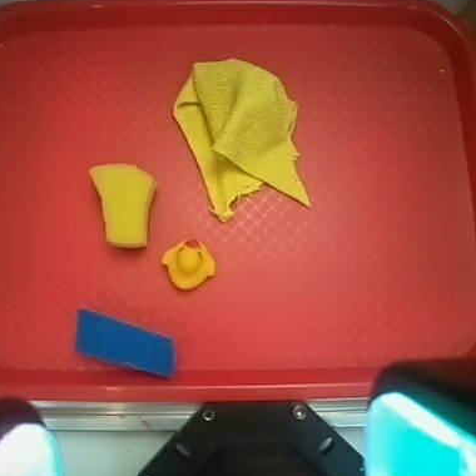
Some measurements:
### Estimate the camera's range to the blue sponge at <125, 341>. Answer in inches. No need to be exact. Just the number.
11

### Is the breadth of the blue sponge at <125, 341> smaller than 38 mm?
Yes.

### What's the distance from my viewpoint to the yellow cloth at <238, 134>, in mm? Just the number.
270

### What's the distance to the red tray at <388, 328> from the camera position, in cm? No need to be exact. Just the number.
29

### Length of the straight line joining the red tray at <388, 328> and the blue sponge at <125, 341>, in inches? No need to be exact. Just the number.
7

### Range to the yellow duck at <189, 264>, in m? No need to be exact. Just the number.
0.28

